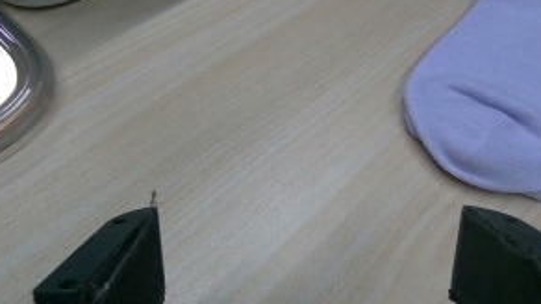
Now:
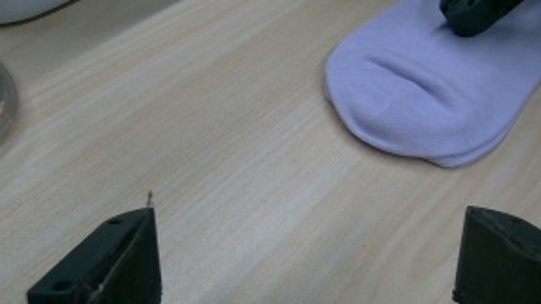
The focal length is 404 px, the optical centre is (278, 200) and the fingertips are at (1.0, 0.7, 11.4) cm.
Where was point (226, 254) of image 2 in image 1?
[254, 233]
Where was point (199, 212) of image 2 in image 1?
[227, 191]
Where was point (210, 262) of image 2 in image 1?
[239, 239]
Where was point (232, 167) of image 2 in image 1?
[260, 149]
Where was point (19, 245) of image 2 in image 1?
[55, 217]
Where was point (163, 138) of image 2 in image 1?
[194, 119]
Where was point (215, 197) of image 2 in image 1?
[244, 177]
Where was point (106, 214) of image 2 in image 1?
[137, 191]
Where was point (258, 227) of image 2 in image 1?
[285, 207]
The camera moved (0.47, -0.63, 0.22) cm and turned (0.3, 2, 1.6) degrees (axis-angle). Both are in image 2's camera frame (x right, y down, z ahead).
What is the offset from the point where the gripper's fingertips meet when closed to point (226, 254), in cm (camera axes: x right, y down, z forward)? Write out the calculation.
In image 1: (254, 233)
Lens distortion: small
Without the rotation = (254, 233) rotated by (-0.3, -2, -1.6) degrees = (241, 236)
Disparity in y = 236 − 254 = -18 px
Pixels from centre = 236 − 200 = 36 px
Depth = (focal length × move down − pixels from centre × move ahead) / disparity = (404 × (-0.63) − 36 × 0.22) / (-18) = (-254.52 − 7.92) / (-18) = -262.44 / (-18) = 14.6 cm
Right of the camera = (x − centre x) × depth / focal length = (226 − 278) × 14.6 / 404 = -1.9 cm
Down from the camera = (y − centre y) × depth / focal length = (254 − 200) × 14.6 / 404 = 2.0 cm
Offset = (right, down, depth) − fingertips = (-1.9, 2.0, 14.6) − (1.0, 0.7, 11.4) = (-2.9, 1.3, 3.2) cm
Between the fingers? no
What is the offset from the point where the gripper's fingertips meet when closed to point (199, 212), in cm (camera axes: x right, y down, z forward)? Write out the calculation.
In image 1: (227, 191)
Lens distortion: small
Without the rotation = (227, 191) rotated by (-0.3, -2, -1.6) degrees = (212, 195)
Disparity in y = 195 − 212 = -17 px
Pixels from centre = 195 − 200 = -5 px
Depth = (focal length × move down − pixels from centre × move ahead) / disparity = (404 × (-0.63) − (-5) × 0.22) / (-17) = (-254.52 − (-1.1)) / (-17) = -253.42 / (-17) = 14.9 cm
Right of the camera = (x − centre x) × depth / focal length = (199 − 278) × 14.9 / 404 = -2.9 cm
Down from the camera = (y − centre y) × depth / focal length = (212 − 200) × 14.9 / 404 = 0.4 cm
Offset = (right, down, depth) − fingertips = (-2.9, 0.4, 14.9) − (1.0, 0.7, 11.4) = (-3.9, -0.3, 3.5) cm
Between the fingers? no
